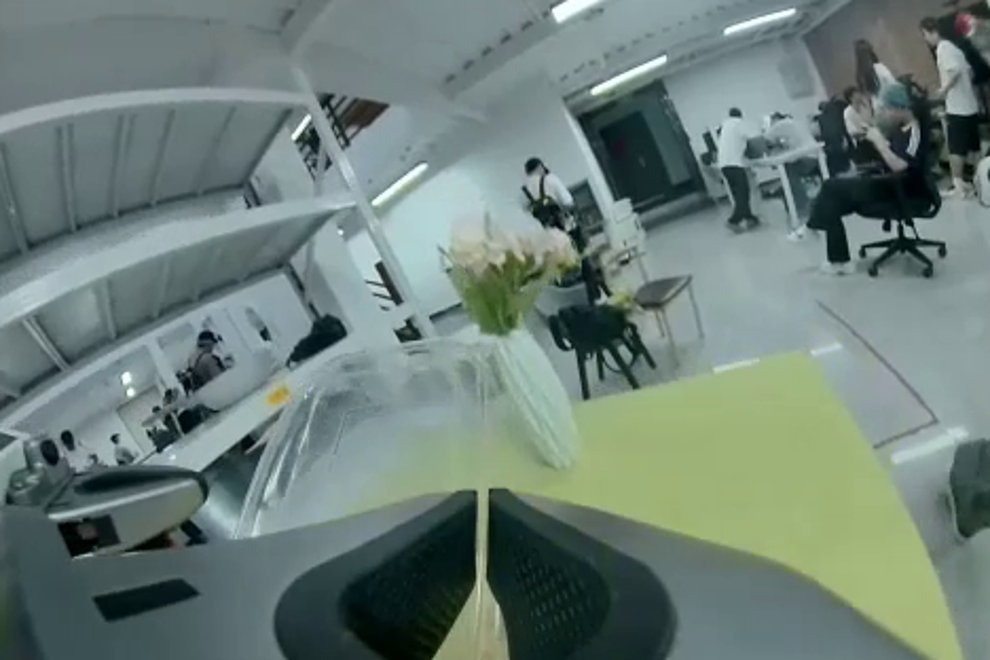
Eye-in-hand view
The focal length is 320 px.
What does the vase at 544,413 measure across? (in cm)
6.9
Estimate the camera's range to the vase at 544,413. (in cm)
40.4
